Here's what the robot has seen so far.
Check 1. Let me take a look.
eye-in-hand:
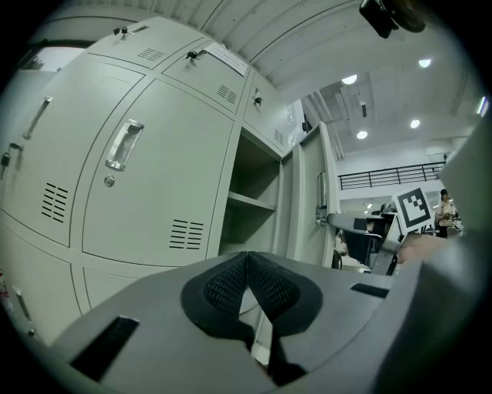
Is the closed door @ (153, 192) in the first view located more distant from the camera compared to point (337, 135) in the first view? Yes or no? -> No
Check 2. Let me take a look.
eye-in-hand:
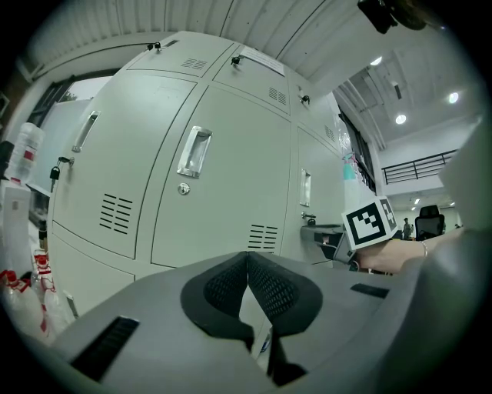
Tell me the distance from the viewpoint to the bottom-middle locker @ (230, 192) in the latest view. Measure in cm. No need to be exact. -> 22
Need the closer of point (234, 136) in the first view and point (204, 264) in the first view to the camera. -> point (204, 264) in the first view
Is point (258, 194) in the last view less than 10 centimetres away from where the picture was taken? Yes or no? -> No
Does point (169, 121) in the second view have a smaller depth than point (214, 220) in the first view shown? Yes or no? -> Yes
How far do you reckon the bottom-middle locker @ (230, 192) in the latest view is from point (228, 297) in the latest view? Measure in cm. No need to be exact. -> 18
